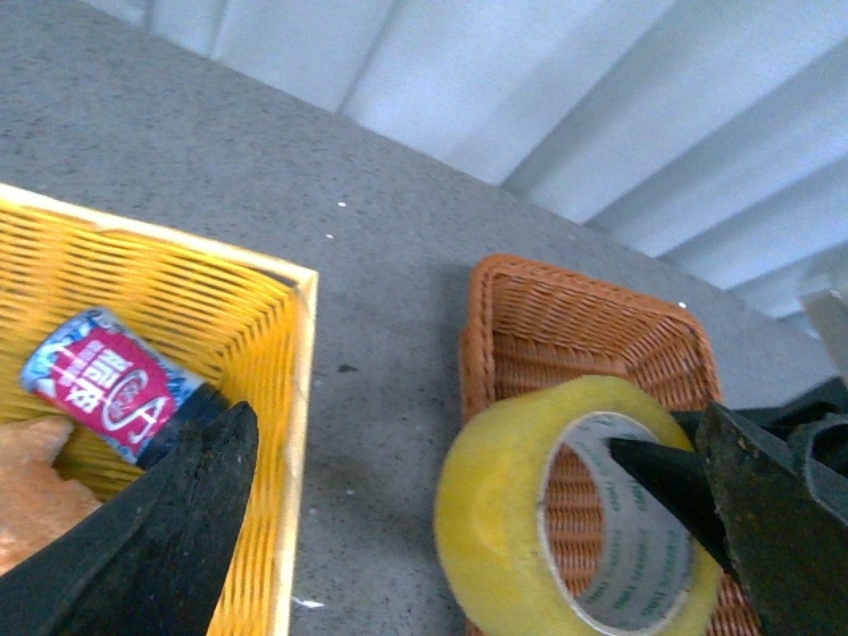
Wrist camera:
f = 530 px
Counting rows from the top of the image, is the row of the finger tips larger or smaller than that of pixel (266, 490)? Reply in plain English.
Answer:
The row number is smaller for the finger tips.
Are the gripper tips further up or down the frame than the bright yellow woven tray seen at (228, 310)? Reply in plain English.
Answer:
The gripper tips are further down in the frame.
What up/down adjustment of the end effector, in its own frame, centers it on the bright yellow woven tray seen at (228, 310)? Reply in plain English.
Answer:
The gripper's vertical error to the bright yellow woven tray seen at (228, 310), expressed in its own frame, is 6.9 cm down.
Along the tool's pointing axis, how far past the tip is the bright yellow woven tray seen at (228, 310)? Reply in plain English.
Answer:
The bright yellow woven tray seen at (228, 310) lies ahead of the gripper tips, along the gripper axis, by 17.4 cm.
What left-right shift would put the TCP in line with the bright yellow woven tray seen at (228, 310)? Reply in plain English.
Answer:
The off-center distance of the bright yellow woven tray seen at (228, 310) from the gripper centerline is 11.6 cm left.
